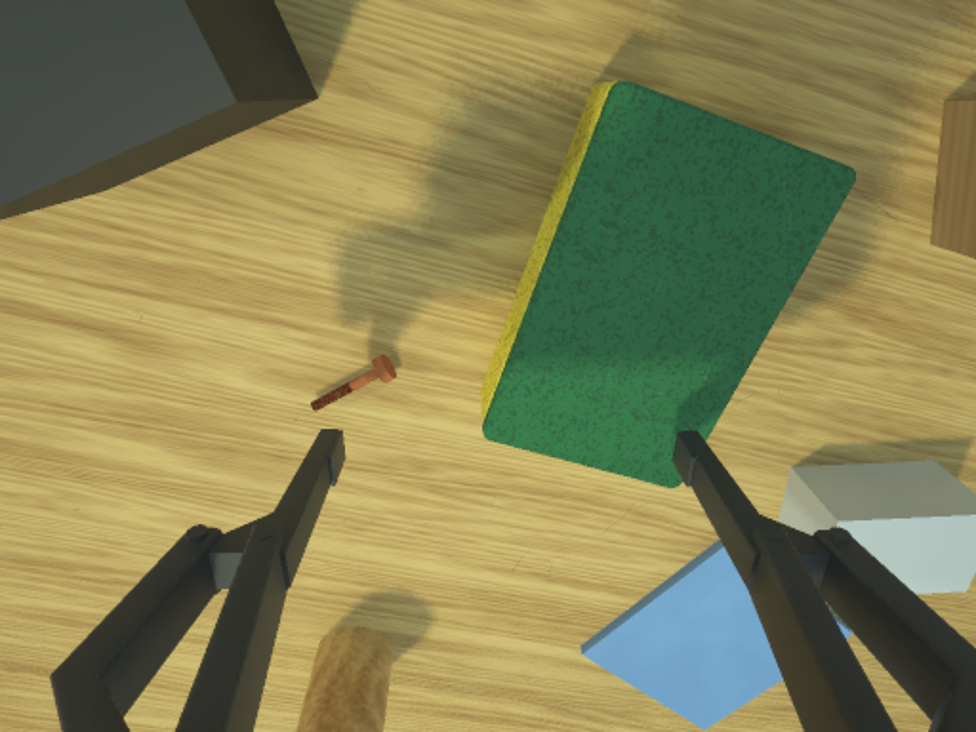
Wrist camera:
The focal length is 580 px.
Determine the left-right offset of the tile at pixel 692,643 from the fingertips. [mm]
Right by 90 mm.

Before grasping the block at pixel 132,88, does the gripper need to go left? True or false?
True.

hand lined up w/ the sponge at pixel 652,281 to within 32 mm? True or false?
False.

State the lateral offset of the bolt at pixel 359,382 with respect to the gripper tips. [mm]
Left by 52 mm.

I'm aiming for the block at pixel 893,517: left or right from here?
Right.

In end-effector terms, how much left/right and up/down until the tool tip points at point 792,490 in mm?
Right by 117 mm / down by 48 mm.

